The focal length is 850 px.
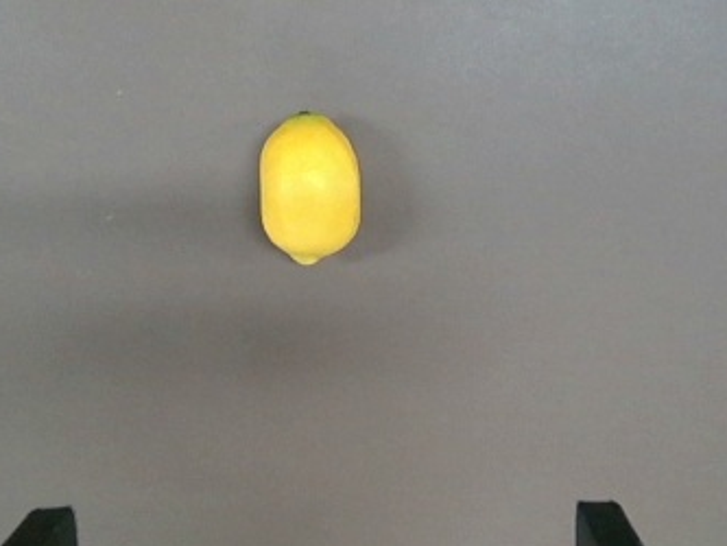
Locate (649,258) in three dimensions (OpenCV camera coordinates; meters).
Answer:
(0.183, -0.010, 0.537)

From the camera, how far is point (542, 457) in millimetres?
575

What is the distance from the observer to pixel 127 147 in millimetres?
547

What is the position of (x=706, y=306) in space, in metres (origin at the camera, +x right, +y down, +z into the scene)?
(0.221, 0.021, 0.541)

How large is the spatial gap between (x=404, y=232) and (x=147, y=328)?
185 millimetres

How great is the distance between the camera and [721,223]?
0.53 meters

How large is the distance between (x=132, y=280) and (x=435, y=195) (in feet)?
0.69

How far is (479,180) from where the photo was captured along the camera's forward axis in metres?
0.53

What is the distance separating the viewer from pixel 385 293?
21.90 inches

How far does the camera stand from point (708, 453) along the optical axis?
565 millimetres

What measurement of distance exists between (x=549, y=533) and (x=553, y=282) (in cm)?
17.7

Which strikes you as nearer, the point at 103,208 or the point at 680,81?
the point at 680,81

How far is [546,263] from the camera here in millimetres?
543

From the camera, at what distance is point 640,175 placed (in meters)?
0.53

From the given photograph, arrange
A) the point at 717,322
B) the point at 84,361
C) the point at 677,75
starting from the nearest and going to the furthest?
1. the point at 677,75
2. the point at 717,322
3. the point at 84,361

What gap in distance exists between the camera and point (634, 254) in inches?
21.14

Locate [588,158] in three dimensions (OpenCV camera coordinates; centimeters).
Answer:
(14.2, -7.2, 52.5)

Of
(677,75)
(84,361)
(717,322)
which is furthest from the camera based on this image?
(84,361)

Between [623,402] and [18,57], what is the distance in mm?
454

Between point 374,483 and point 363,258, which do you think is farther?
point 374,483

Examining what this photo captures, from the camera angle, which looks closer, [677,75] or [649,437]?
[677,75]

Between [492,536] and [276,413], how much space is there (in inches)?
6.71

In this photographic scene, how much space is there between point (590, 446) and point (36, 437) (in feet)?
1.25
